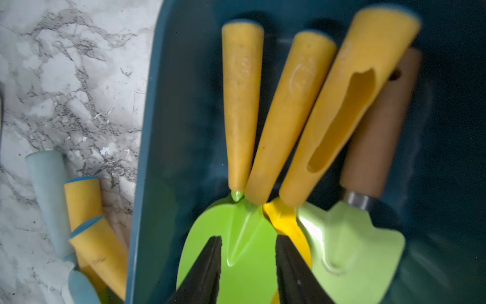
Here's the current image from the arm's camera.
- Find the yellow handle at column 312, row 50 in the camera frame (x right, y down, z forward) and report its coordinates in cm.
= (3.6, -4.9, 8.8)
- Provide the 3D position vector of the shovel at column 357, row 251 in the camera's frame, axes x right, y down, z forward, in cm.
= (7.3, 6.1, 11.0)
